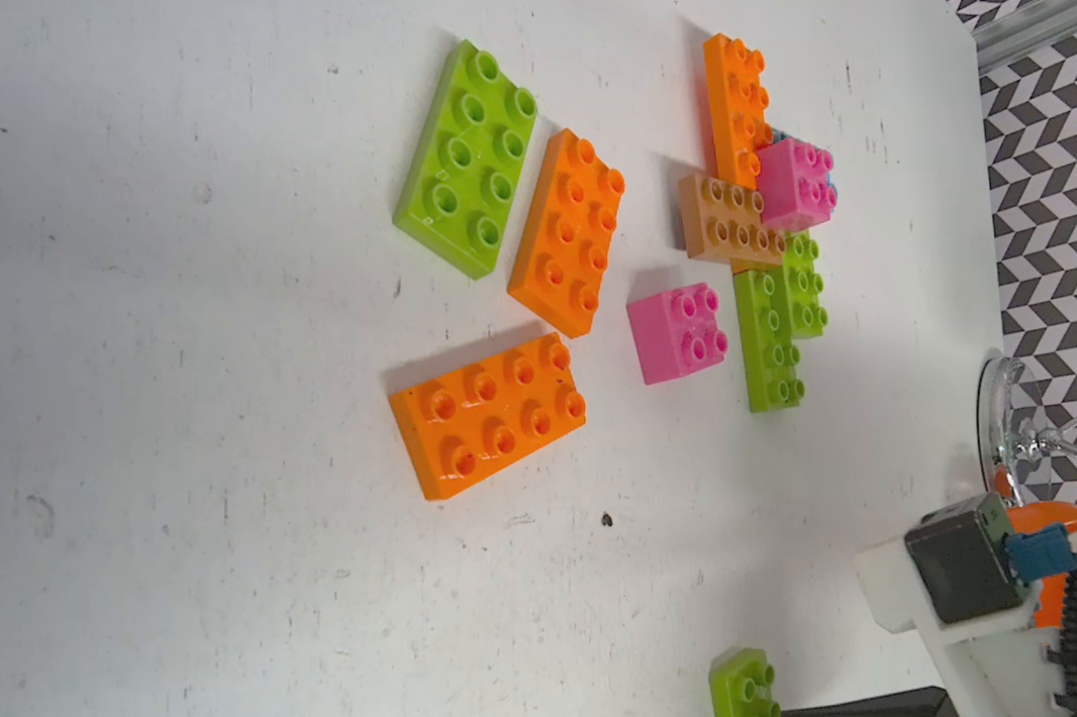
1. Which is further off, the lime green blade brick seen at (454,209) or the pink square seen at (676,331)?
pink square
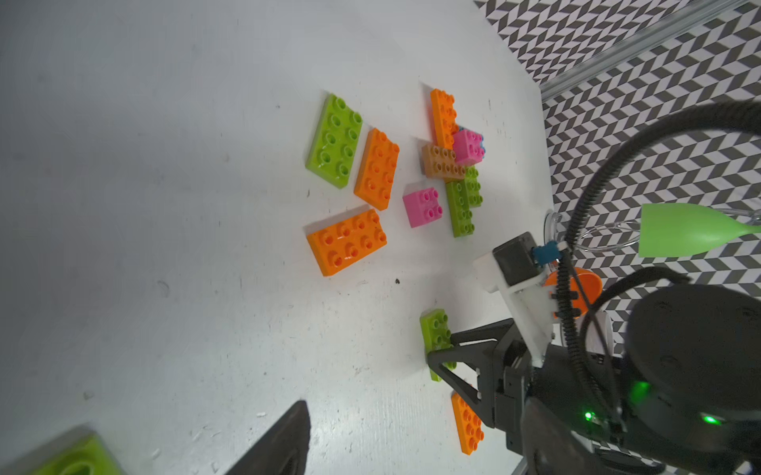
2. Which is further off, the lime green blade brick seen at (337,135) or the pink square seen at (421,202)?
pink square
